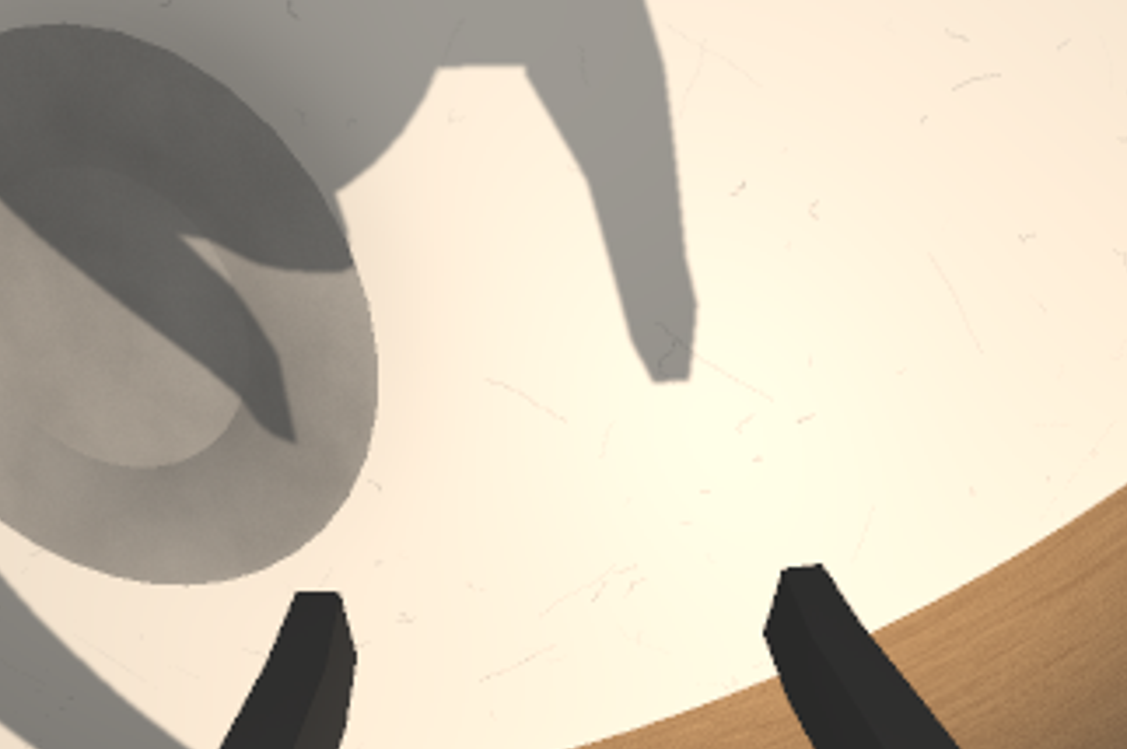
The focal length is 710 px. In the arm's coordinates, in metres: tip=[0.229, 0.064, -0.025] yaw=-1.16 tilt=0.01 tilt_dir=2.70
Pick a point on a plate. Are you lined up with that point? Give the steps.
Plate: at (117, 306)
Where the gripper would land: (548, 459)
Gap right in the picture ≈ -0.099 m
Gap up in the picture ≈ 0.048 m
Picture right, in the arm's axes = (cos(yaw), sin(yaw)) = (cos(-1.16), sin(-1.16)) = (0.399, -0.917)
Picture up, in the arm's axes = (-sin(yaw), cos(yaw)) = (0.917, 0.399)
Move = gap right × picture right + gap up × picture up = -0.099 × (0.399, -0.917) + 0.048 × (0.917, 0.399) = (0.005, 0.110) m
Goal = tip + move = (0.229, 0.064) + (0.005, 0.110) = (0.234, 0.174) m
Length of the move = √(0.005² + 0.110²) = 0.110 m
Lined up (within 0.02 m)? 0.110 ≥ 0.02, so no
